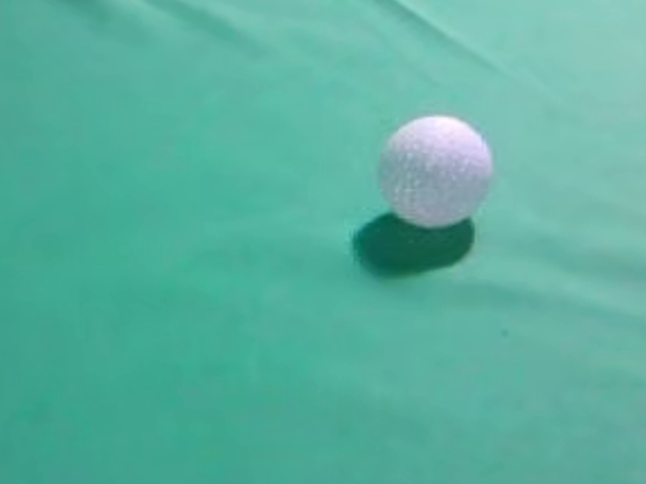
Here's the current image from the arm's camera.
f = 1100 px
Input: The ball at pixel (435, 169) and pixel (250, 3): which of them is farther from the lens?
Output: Pixel (250, 3)
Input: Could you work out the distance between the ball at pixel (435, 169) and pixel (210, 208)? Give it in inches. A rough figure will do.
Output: 4 in
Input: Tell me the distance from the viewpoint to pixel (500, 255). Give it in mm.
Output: 407 mm
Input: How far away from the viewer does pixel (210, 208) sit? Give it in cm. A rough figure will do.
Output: 44 cm
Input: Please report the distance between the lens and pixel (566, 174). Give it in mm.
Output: 452 mm
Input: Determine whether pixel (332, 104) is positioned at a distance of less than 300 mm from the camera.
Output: No
